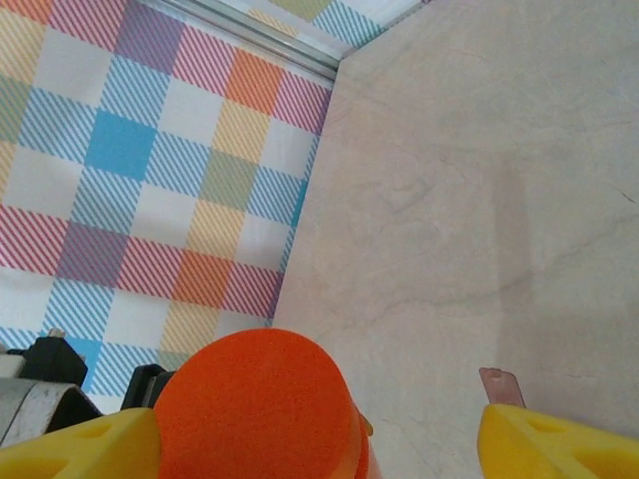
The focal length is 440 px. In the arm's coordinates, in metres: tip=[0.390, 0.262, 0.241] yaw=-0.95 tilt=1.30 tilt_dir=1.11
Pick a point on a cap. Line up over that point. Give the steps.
Cap: pixel (254, 436)
Where the gripper would land: (316, 429)
Gap right in the picture ~ -0.007 m
Gap up in the picture ~ -0.001 m
Picture right, in the arm's axes = (cos(yaw), sin(yaw)) = (cos(-0.95), sin(-0.95)) = (0.582, -0.813)
Picture up, in the arm's axes = (-sin(yaw), cos(yaw)) = (0.813, 0.582)
Move = gap right * picture right + gap up * picture up = -0.007 * (0.582, -0.813) + (-0.001) * (0.813, 0.582) = (-0.005, 0.005) m
New position = tip + move = (0.390, 0.262) + (-0.005, 0.005) = (0.385, 0.267) m
Length of the move = sqrt((-0.005)**2 + 0.005**2) = 0.007 m
Already lined up (within 0.02 m)? 0.007 < 0.02, so yes
